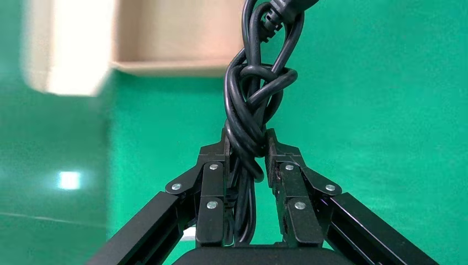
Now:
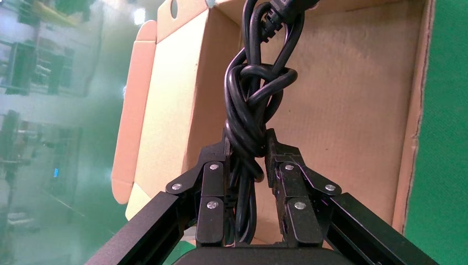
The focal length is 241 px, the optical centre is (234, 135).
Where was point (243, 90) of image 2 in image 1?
moved
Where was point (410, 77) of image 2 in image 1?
out of view
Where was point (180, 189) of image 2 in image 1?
on the gripper
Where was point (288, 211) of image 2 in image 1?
on the gripper
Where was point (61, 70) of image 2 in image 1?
out of view
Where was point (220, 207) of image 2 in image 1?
on the gripper
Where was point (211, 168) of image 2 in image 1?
on the gripper
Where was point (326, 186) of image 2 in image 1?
on the gripper
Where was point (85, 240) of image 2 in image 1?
[4, 145]
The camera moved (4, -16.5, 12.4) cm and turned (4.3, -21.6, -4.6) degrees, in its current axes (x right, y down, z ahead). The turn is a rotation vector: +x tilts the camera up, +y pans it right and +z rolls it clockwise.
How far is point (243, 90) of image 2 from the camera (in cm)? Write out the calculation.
Match in image 1: it moved, so can't triangulate
Estimated depth ≈ 14.8 cm
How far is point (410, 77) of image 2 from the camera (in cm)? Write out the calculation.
Match in image 1: out of view, so can't triangulate
Estimated depth ≈ 18.0 cm
